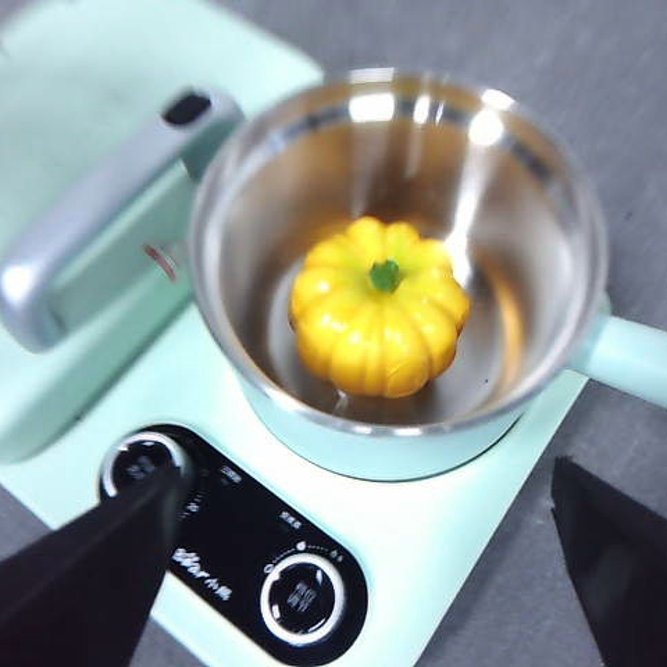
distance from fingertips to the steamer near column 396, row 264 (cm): 15
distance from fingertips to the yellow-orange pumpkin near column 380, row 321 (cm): 14
